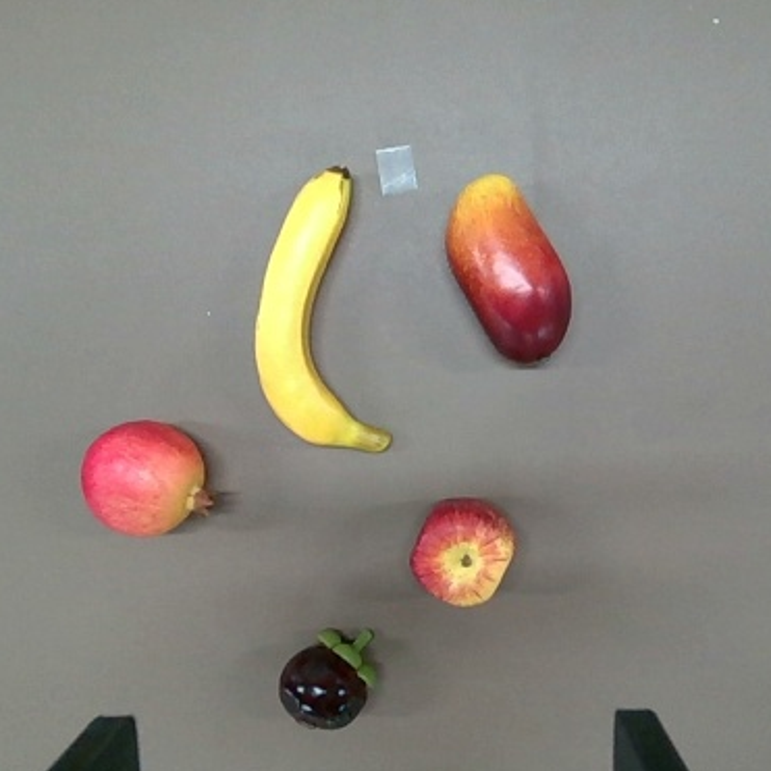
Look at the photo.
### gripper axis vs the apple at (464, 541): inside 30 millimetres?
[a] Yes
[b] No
b

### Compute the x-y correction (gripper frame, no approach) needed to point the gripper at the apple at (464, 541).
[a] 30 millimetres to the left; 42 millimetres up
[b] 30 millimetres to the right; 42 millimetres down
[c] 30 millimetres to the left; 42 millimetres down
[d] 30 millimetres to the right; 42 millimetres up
b

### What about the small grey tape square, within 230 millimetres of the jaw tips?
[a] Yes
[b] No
b

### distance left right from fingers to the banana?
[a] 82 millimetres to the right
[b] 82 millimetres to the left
b

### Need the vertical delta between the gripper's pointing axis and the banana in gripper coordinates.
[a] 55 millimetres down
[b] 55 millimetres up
b

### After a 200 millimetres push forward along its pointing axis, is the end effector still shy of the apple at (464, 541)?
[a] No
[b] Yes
b

